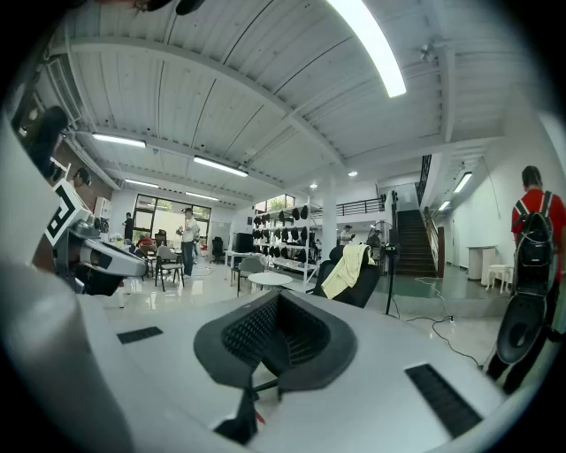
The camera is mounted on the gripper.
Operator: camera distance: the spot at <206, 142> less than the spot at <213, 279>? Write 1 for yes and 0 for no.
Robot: 1
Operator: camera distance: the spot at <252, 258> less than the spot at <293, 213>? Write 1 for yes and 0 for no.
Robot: 1
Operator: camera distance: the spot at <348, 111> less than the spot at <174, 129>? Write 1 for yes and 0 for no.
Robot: 1
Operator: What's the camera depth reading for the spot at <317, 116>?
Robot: Looks like 1.62 m.
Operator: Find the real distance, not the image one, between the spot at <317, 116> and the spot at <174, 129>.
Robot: ~2.50 m
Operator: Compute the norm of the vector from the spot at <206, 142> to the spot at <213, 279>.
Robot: About 3.20 m, straight-line.
